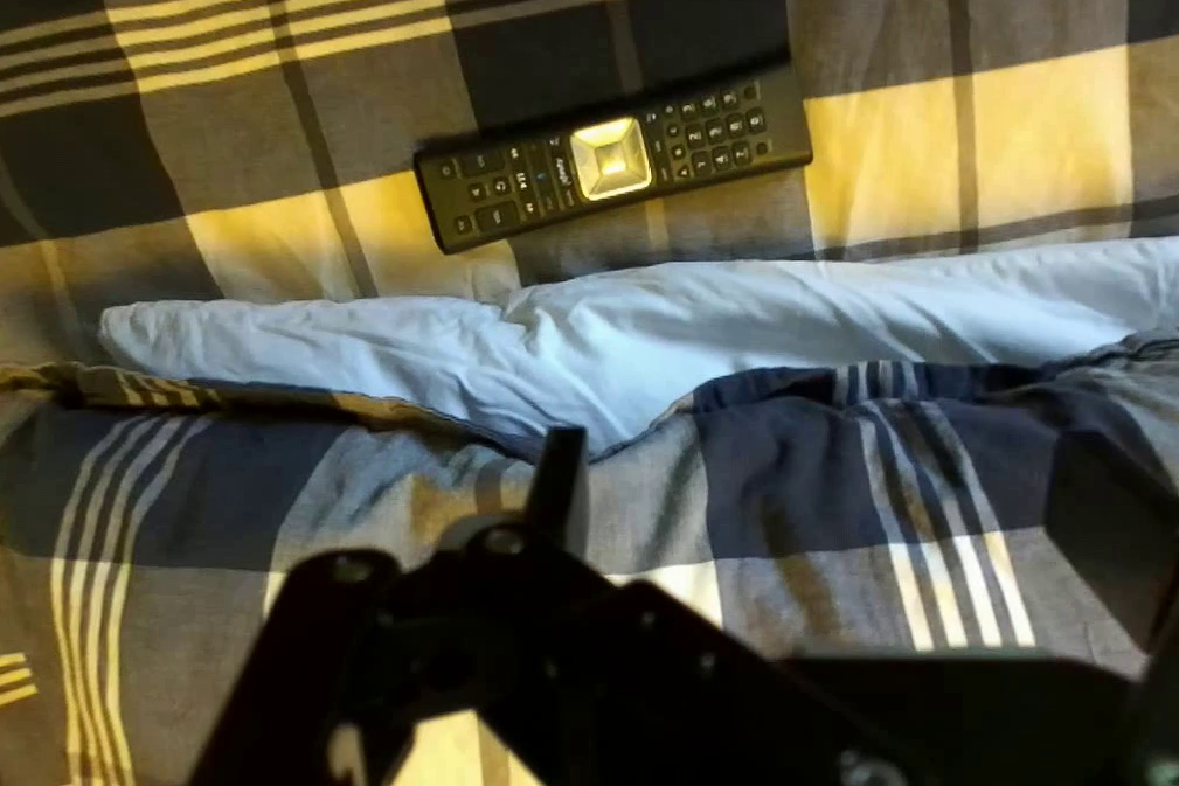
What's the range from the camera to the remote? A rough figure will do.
Its depth is about 41 cm.

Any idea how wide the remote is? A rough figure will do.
The remote: about 5 cm.

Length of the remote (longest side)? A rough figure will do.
Around 19 cm long.

